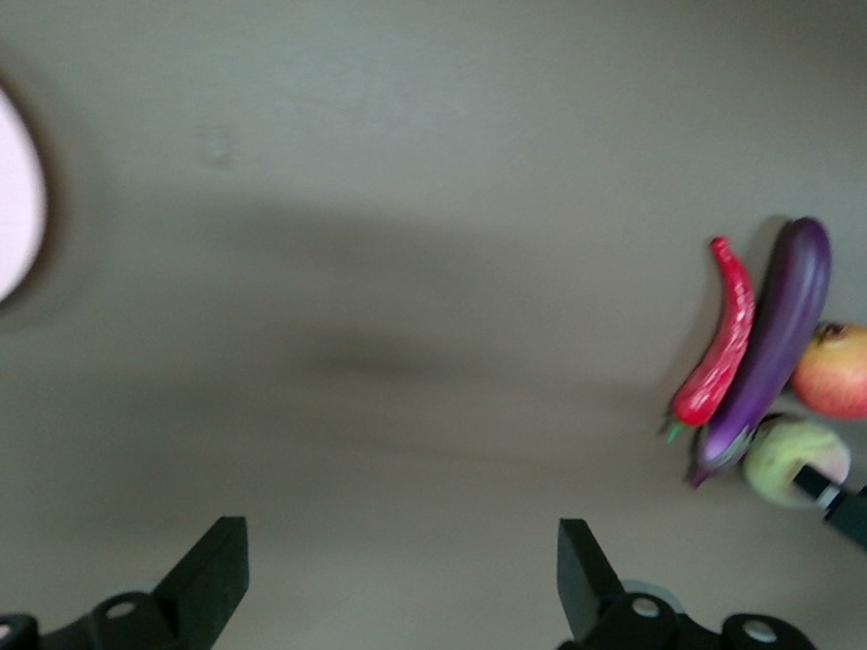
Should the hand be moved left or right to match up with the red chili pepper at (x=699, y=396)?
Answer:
right
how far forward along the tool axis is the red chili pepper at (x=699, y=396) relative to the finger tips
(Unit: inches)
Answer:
10.8
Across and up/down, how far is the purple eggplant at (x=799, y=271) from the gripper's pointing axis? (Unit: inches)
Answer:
11.6 to the right / 3.4 up
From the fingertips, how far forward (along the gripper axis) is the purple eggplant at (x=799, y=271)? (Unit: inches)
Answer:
10.0
